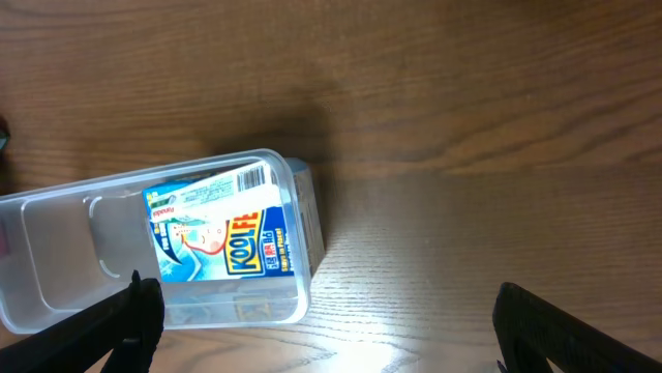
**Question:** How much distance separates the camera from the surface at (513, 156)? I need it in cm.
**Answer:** Estimated at 29 centimeters.

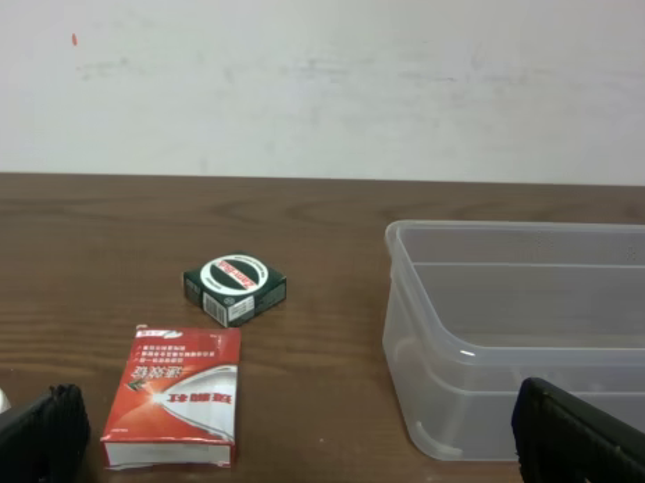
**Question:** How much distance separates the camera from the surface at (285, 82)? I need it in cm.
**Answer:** Estimated at 56 centimeters.

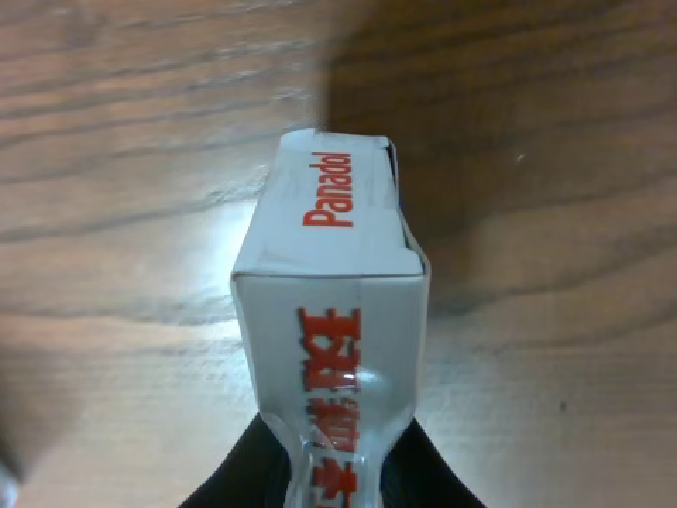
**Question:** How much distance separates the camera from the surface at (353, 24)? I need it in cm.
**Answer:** Estimated at 10 centimeters.

